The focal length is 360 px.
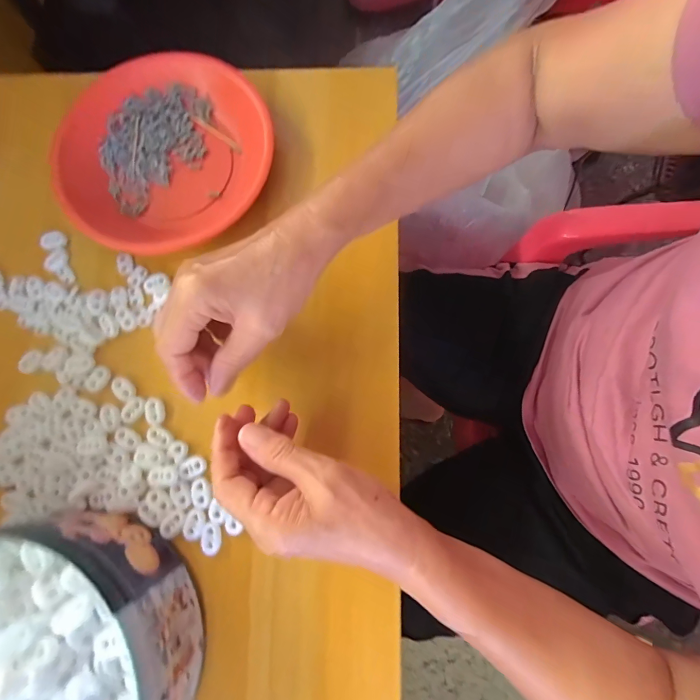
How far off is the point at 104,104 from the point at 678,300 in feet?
1.617

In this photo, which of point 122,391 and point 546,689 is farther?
point 122,391

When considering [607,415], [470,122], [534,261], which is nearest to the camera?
[470,122]

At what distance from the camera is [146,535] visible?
0.274 metres

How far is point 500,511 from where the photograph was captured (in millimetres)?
409

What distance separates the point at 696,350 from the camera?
198 mm

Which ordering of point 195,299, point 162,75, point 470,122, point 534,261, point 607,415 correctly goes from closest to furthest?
point 195,299
point 470,122
point 607,415
point 162,75
point 534,261

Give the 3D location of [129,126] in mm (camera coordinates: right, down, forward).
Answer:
(-211, -214, 348)

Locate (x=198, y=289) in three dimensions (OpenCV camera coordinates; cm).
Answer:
(-8.8, -3.5, 21.2)

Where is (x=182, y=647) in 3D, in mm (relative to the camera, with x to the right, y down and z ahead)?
(-111, 198, 241)

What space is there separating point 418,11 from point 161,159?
120.9 cm

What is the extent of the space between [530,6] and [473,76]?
10.45 inches

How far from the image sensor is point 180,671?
0.236 meters

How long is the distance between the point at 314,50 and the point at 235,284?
5.350ft

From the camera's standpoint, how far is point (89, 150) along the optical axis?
336 millimetres

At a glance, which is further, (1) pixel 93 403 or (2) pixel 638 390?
(1) pixel 93 403

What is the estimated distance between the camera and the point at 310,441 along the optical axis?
28.9 centimetres

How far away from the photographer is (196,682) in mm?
254

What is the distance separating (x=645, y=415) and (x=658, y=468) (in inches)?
1.40

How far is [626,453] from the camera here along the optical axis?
264 mm

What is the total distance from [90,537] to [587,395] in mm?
394

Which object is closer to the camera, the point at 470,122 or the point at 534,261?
the point at 470,122

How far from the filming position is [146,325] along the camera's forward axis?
0.316 meters
